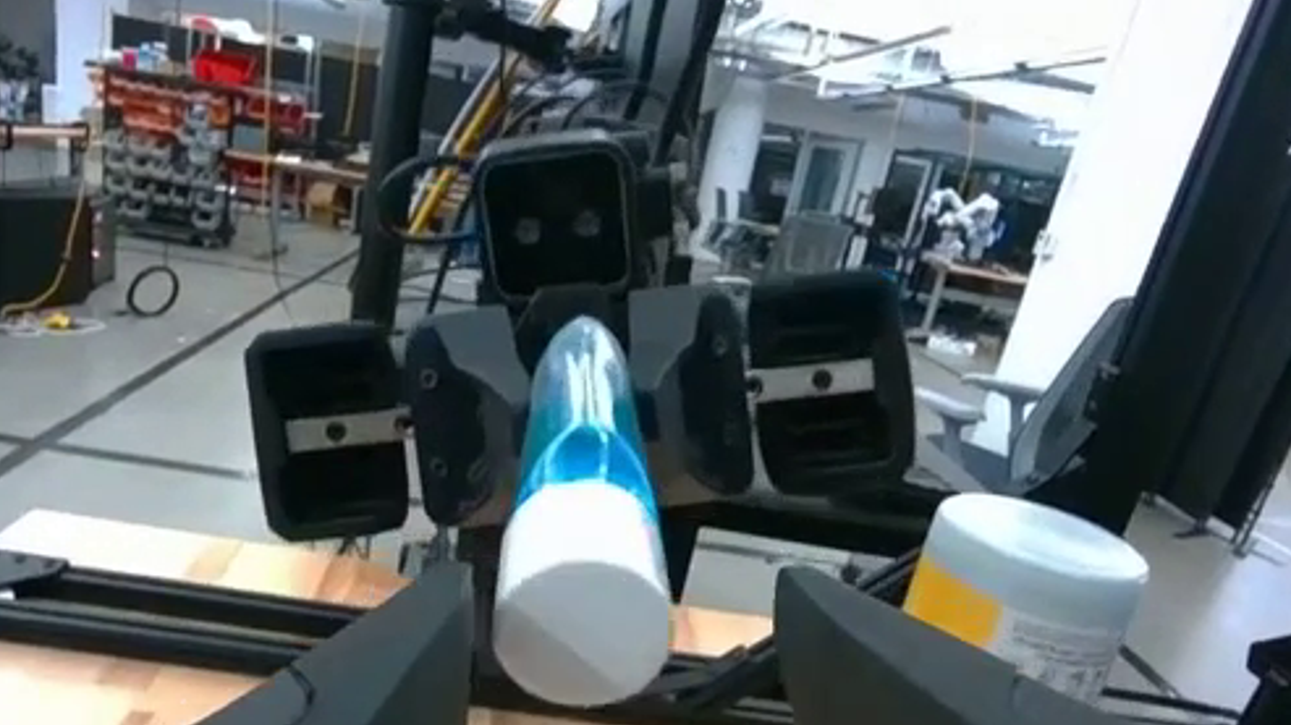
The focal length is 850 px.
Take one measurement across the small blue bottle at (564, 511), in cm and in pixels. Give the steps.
Actual size ≈ 2.0 cm
Edges: (514, 511), (655, 511)
Size in pixels = 655 - 514 = 141 px
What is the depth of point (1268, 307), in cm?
357.2
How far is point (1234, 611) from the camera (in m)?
3.101
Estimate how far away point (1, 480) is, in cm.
248.2
